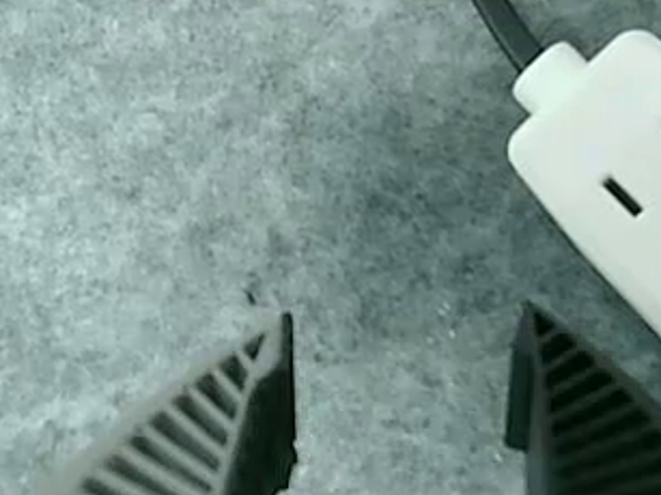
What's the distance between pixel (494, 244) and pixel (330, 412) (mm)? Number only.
39

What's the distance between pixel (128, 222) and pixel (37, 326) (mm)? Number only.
25

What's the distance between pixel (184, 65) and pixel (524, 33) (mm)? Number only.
60

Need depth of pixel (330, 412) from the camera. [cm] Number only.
16.4

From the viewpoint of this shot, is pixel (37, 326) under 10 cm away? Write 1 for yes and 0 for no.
0

